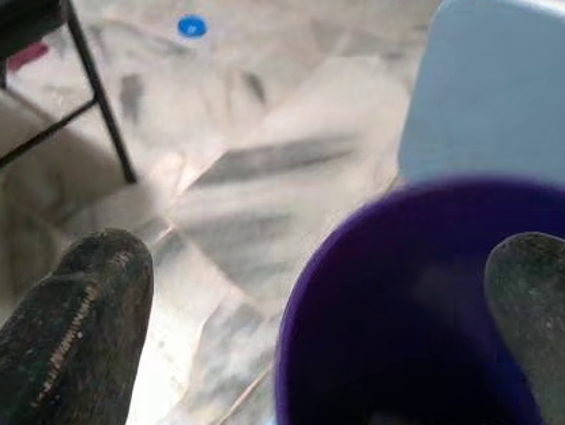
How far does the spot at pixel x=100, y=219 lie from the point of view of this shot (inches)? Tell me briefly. 39.9in from the camera.
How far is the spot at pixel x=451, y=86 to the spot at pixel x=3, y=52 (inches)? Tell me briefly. About 25.6in.
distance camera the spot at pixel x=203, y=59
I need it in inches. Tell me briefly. The camera is 52.4in from the spot at pixel x=203, y=59.
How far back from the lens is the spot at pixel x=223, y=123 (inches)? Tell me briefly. Depth: 47.1in.
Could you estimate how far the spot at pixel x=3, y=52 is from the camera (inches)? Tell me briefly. 31.1in from the camera.
